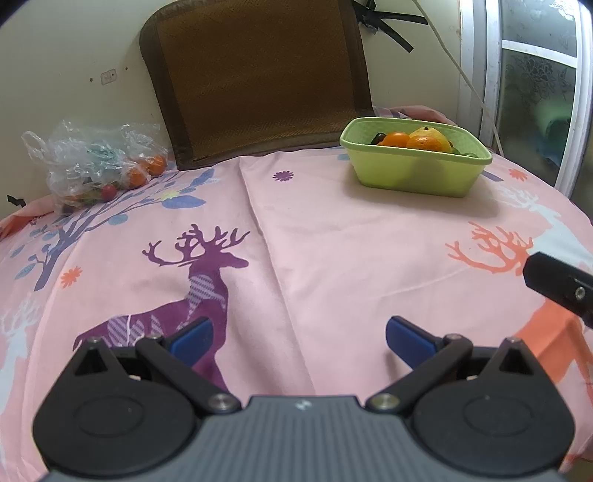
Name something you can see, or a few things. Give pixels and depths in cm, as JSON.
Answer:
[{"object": "green basket", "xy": [415, 174], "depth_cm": 26.4}, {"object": "plastic bag", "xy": [92, 163], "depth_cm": 33.9}]

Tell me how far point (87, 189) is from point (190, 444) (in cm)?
48.3

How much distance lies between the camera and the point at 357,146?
261 millimetres

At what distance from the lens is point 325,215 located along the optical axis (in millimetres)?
259

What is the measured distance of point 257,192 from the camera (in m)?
0.307

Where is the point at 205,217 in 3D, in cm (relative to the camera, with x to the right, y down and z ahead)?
(-10.3, -3.8, 27.9)

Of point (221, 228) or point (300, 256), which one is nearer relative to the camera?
point (300, 256)

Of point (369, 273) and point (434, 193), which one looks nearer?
point (369, 273)

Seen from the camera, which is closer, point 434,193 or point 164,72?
point 434,193

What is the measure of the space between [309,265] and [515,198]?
280mm

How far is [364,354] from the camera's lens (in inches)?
5.82

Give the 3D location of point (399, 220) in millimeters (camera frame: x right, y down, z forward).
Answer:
(90, -32, 245)

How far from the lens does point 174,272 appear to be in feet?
0.687

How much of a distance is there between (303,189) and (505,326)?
24.5 cm

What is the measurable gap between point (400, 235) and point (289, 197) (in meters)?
0.127

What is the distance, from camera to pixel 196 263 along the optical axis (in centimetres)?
21.3

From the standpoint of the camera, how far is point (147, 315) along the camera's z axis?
17.8 cm

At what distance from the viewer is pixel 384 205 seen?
265 millimetres
